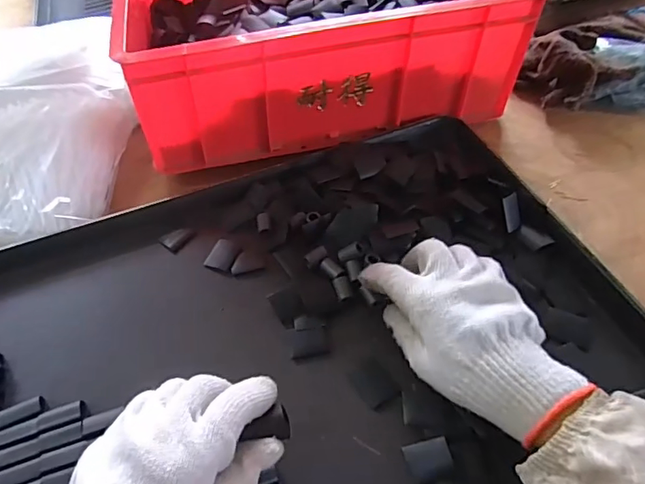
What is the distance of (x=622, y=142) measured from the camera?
0.56 metres

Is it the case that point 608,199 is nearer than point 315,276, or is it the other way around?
point 315,276

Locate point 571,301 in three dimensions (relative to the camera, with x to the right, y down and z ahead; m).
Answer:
(0.200, 0.047, 0.441)

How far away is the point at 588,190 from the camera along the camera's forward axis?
20.59 inches

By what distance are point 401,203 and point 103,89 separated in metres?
0.36

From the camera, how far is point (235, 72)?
45.3cm

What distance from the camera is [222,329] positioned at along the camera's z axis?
431 mm

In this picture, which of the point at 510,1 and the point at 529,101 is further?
the point at 529,101

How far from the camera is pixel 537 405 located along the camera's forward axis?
315mm

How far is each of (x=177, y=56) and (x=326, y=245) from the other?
21.0 cm

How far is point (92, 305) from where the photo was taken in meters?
0.45

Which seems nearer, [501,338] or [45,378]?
[501,338]

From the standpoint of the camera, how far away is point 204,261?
471 millimetres

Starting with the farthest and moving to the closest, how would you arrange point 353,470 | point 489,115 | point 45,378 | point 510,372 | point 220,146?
point 489,115 > point 220,146 > point 45,378 > point 353,470 > point 510,372

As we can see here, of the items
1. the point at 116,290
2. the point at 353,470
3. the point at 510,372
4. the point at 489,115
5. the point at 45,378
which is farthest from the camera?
the point at 489,115

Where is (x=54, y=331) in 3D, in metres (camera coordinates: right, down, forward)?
(-0.238, 0.080, 0.432)

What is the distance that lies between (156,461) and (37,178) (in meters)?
0.36

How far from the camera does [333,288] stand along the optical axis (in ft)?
1.44

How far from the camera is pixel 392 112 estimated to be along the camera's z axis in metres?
0.54

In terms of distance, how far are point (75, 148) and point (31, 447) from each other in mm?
299

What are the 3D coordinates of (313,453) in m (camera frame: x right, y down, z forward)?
(-0.007, 0.148, 0.365)

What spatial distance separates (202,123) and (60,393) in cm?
27.3

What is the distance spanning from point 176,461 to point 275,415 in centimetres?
7.3
